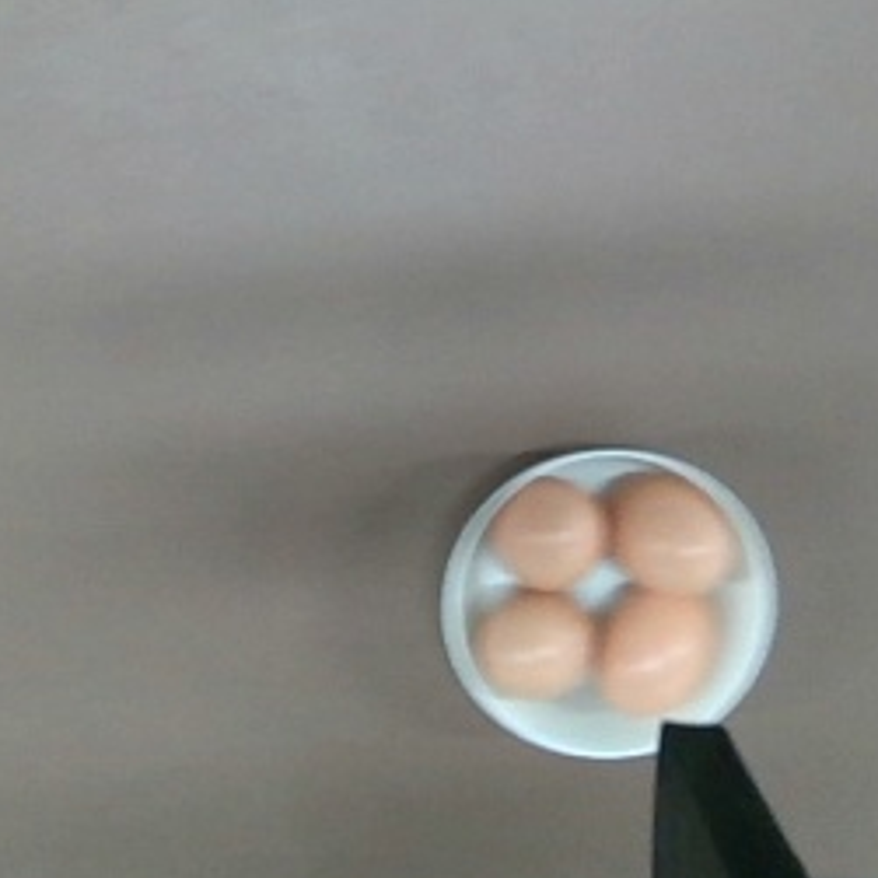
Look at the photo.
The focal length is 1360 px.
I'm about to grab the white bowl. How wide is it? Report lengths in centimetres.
12.4
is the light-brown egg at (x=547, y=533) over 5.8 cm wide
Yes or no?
no
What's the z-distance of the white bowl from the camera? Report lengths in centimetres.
51.4
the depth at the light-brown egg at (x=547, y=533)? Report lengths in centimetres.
49.3
